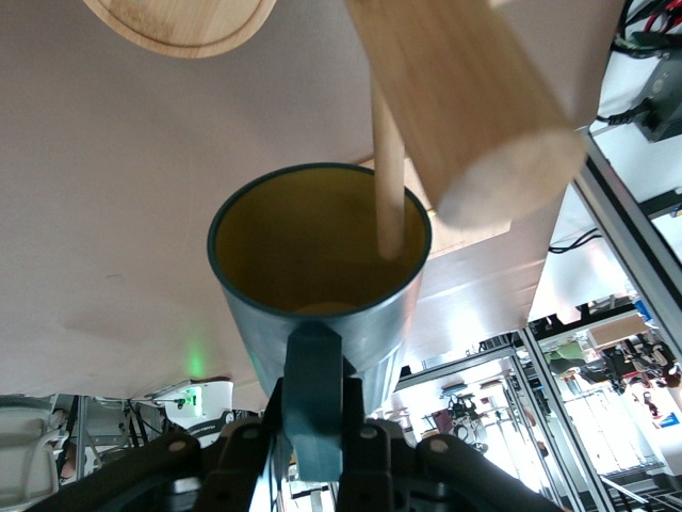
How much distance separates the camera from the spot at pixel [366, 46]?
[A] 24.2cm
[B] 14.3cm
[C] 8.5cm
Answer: [C] 8.5cm
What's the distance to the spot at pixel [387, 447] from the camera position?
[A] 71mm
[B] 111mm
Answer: [B] 111mm
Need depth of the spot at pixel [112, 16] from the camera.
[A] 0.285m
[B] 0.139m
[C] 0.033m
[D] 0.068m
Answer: [A] 0.285m
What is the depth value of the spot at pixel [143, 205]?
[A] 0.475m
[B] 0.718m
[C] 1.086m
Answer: [A] 0.475m
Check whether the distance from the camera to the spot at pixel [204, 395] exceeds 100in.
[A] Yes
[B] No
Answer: [B] No
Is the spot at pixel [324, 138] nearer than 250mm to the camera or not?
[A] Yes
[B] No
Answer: [B] No
